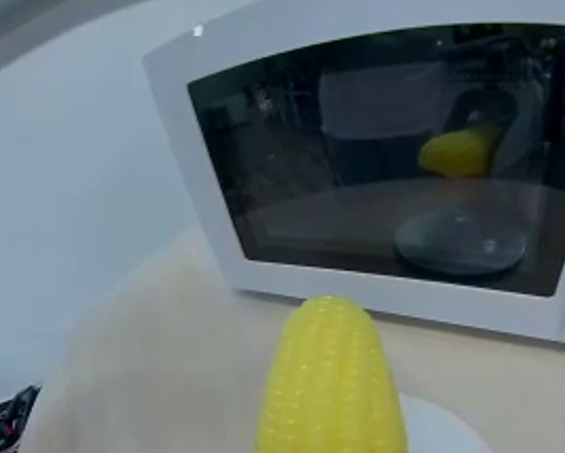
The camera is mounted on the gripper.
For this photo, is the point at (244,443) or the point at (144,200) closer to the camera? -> It looks like the point at (244,443) is nearer.
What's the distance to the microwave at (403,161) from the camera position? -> It's about 0.199 m away.
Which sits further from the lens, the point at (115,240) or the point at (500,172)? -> I'd go with the point at (115,240).
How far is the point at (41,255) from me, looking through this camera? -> About 0.651 m from the camera.
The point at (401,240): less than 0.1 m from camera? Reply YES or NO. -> NO
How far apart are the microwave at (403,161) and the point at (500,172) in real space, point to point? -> They're about 0.060 m apart.
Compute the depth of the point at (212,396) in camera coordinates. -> The point at (212,396) sits about 0.242 m away.
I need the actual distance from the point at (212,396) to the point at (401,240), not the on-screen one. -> approx 0.198 m
